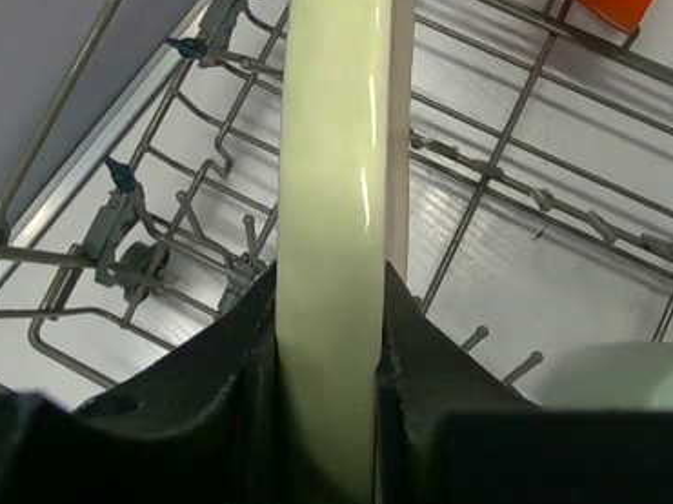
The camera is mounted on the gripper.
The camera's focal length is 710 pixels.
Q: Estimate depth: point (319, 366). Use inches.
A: 3.9 in.
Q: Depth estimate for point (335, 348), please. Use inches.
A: 3.9 in.
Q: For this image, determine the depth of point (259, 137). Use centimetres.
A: 40.4 cm.
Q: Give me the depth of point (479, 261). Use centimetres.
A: 39.0 cm.
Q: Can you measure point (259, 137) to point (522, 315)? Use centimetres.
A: 17.7 cm.
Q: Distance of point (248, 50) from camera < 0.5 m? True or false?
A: True.
